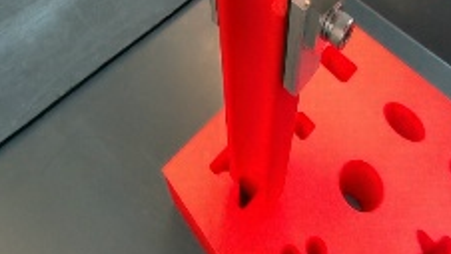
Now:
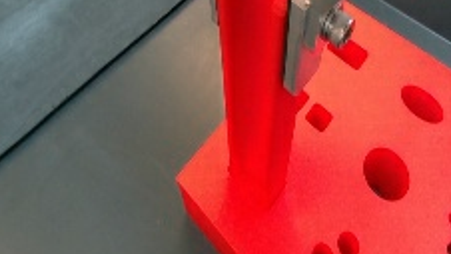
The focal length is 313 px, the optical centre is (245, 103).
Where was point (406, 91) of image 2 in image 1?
[389, 107]
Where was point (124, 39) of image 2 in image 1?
[127, 36]
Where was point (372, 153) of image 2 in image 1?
[349, 164]
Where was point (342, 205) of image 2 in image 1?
[314, 211]
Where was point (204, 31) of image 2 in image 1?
[203, 33]
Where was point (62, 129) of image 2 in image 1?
[65, 117]
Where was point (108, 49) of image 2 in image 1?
[112, 45]
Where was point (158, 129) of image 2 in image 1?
[153, 124]
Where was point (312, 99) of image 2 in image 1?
[296, 107]
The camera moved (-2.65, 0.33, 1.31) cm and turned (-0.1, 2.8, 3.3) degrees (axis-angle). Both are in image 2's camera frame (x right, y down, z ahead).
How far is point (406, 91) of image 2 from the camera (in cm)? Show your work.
Same point in image 1: (389, 107)
Lens distortion: small
Corrected for the turn = (389, 107) rotated by (0.1, -2.8, -3.3) degrees = (371, 99)
Shift in x = 371 - 406 = -35 px
Pixels from centre = 371 - 245 = 126 px
Depth = (focal length × move right - pixels from centre × move ahead) / shift = (313 × (-2.65) - 126 × 1.31) / (-35) = (-829.45 - 165.06) / (-35) = -994.51 / (-35) = 28.4 cm
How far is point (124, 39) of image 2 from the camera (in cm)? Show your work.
Same point in image 1: (127, 36)
Lens distortion: small, but non-square pixels can throw off triangulation
Depth ≈ 36.4 cm
